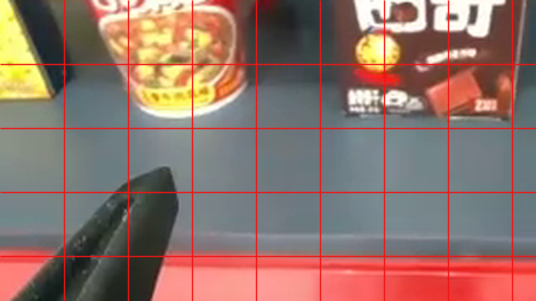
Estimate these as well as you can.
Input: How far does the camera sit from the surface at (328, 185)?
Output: 312 mm
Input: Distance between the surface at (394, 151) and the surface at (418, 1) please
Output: 72 mm
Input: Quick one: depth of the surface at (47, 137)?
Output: 381 mm
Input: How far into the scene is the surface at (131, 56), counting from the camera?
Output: 362 mm
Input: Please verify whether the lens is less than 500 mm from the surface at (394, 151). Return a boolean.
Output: true
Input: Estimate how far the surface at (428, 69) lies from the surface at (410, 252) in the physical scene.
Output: 100 mm
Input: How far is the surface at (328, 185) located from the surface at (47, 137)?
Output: 162 mm
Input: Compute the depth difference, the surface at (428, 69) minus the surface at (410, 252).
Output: 51 mm
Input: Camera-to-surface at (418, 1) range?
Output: 308 mm
